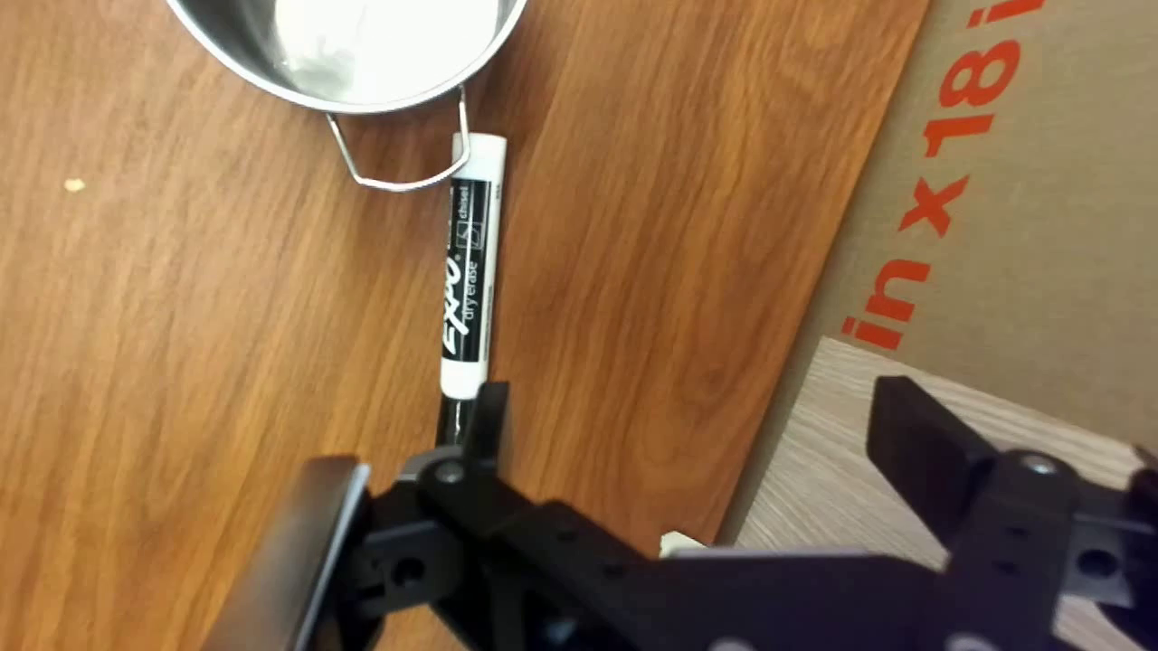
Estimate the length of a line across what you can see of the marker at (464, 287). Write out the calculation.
Physical size ~ 1.8 cm
Edges: (444, 286), (494, 290)
Apparent size = sqrt((494 - 444)**2 + (290 - 286)**2) = 50 px
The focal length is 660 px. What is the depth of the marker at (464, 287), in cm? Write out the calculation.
Depth = focal length * physical size / apparent size = 660 * 1.8 / 50 = 23.8 cm
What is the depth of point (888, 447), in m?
0.15
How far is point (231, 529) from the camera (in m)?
0.24
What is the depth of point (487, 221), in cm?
22.8
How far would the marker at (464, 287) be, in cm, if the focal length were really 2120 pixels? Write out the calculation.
Depth = focal length * physical size / apparent size = 2120 * 1.8 / 50 = 76.3 cm
